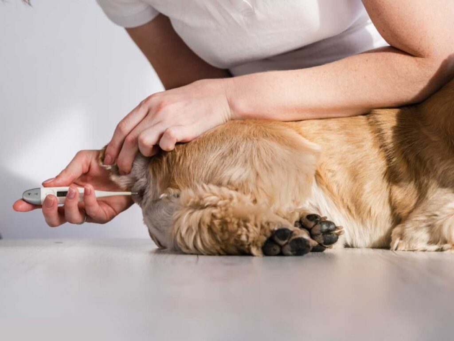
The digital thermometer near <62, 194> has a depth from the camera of 888 mm.
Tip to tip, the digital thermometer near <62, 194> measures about 120 mm.
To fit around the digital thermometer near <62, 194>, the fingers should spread 17 mm.
